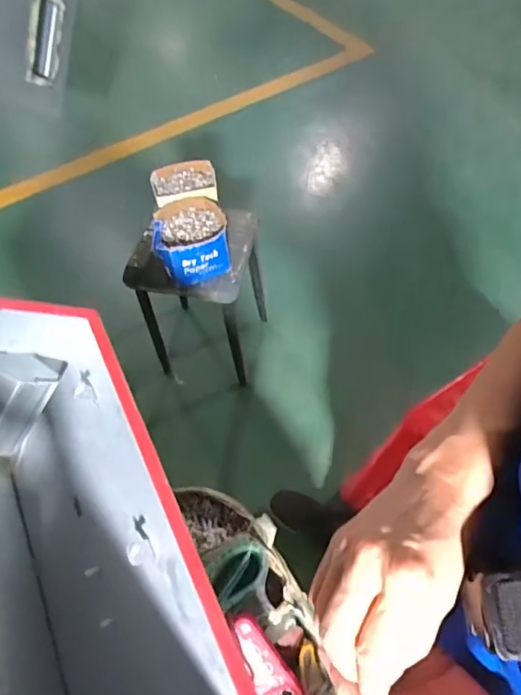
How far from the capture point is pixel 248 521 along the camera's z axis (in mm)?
809

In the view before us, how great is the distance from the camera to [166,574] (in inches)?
18.10

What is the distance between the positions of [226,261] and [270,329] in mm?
430

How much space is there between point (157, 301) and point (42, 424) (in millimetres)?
851

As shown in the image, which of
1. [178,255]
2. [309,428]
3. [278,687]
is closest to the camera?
[278,687]

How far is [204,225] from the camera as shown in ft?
3.54

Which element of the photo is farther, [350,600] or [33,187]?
[33,187]

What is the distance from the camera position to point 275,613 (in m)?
0.70

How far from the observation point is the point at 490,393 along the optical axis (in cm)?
32.7

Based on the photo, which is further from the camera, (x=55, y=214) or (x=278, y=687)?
(x=55, y=214)

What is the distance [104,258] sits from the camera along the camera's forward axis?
2.13 m

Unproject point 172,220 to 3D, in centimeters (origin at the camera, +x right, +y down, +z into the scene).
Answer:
(-19.2, -27.4, 107.8)

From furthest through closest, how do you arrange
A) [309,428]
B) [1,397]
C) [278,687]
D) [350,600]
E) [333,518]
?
[309,428] → [333,518] → [278,687] → [1,397] → [350,600]

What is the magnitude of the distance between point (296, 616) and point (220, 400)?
2.494 ft

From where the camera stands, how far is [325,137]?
7.567ft

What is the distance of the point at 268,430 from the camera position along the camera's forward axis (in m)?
1.45

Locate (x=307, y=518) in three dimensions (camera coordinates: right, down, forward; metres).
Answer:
(0.113, 0.406, 1.185)

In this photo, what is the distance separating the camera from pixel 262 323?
1475 mm

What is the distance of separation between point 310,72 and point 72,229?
1327 millimetres

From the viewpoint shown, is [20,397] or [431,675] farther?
[20,397]

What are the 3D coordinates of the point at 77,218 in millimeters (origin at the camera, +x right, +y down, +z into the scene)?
(-770, -541, 2089)

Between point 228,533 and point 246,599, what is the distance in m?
0.13

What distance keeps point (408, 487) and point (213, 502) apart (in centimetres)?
59.2
